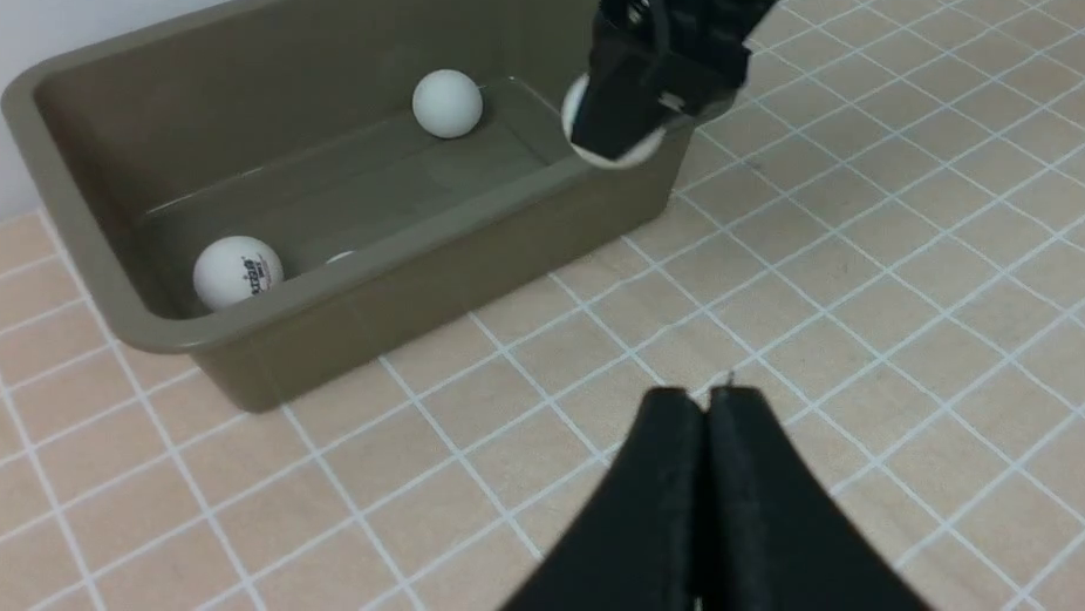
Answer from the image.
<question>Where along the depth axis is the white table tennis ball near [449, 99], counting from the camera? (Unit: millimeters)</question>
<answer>approx. 623mm</answer>
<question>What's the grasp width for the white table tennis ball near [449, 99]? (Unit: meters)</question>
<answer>approx. 0.040m</answer>
